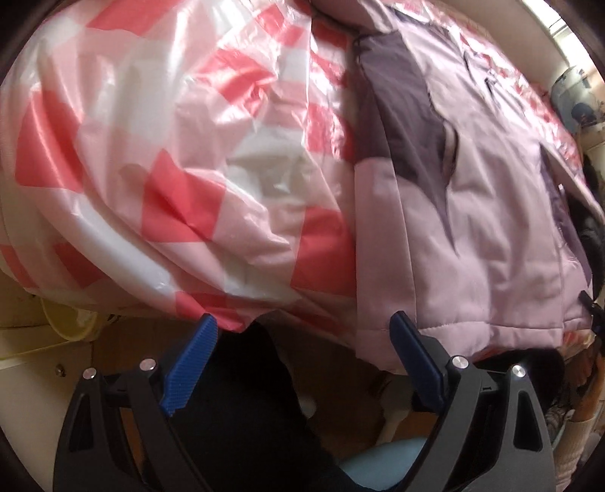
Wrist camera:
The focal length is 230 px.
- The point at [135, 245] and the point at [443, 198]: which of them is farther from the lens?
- The point at [443, 198].
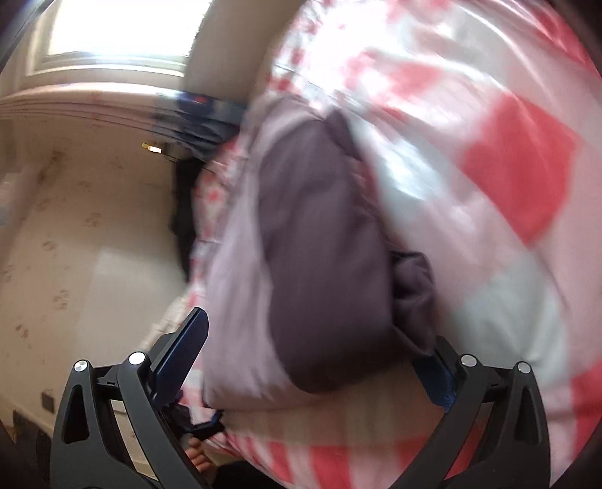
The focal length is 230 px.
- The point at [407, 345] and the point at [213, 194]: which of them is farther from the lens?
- The point at [213, 194].
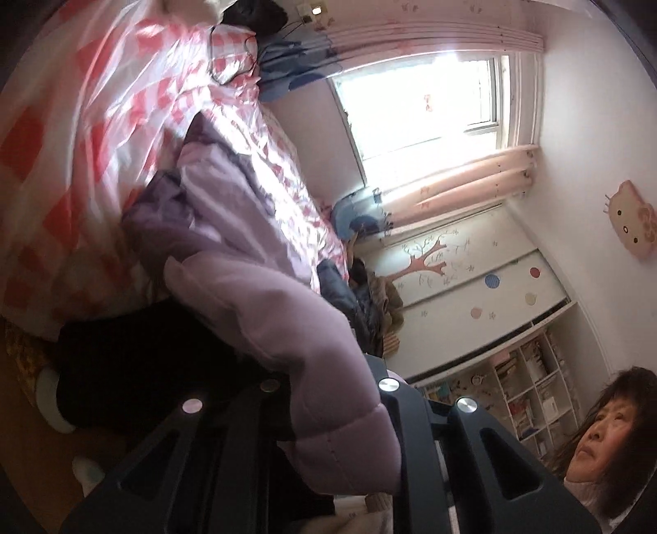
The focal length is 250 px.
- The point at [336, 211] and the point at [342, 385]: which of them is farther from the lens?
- The point at [336, 211].
